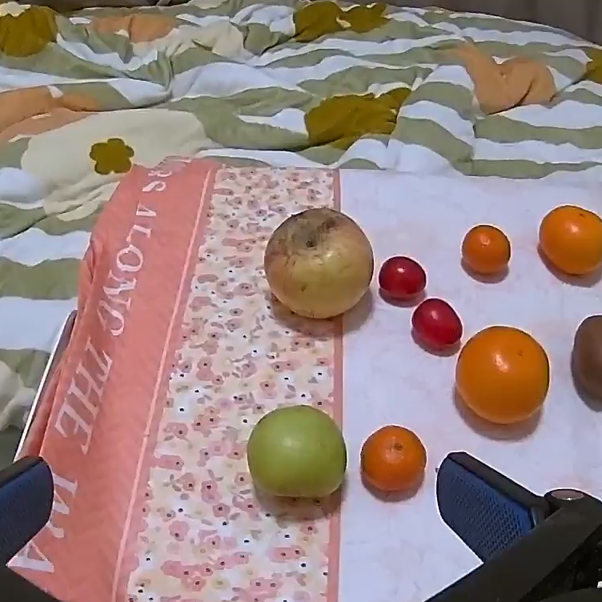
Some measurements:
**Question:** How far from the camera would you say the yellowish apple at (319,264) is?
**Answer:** The camera is 36.2 centimeters from the yellowish apple at (319,264).

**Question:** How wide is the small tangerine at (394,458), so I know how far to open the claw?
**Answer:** I'd put it at 3.6 centimeters.

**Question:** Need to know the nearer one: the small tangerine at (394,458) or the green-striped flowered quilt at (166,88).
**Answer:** The small tangerine is closer to the camera.

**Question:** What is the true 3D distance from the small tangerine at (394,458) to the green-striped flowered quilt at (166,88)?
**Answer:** The distance is about 90.0 centimeters.

